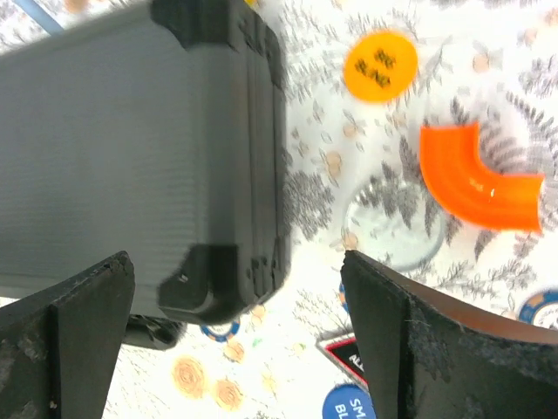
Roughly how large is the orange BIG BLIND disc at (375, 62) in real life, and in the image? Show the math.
Real span ≈ 4.7 cm
Edges: (357, 44), (403, 90)
Apparent span = √((403 − 357)² + (90 − 44)²) = 65 px
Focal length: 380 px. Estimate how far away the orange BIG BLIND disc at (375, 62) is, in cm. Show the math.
Depth = focal length × real span / apparent span = 380 × 4.7 / 65 = 27.5 cm
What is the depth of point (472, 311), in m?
0.086
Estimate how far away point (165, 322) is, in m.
0.324
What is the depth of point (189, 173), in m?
0.219
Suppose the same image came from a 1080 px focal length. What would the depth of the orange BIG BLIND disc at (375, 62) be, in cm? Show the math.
Depth = focal length × real span / apparent span = 1080 × 4.7 / 65 = 78.1 cm
